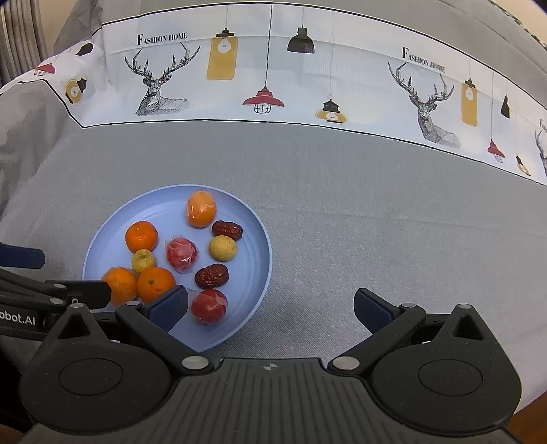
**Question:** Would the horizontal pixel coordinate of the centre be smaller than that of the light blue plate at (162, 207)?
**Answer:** no

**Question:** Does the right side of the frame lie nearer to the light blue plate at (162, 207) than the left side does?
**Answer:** no

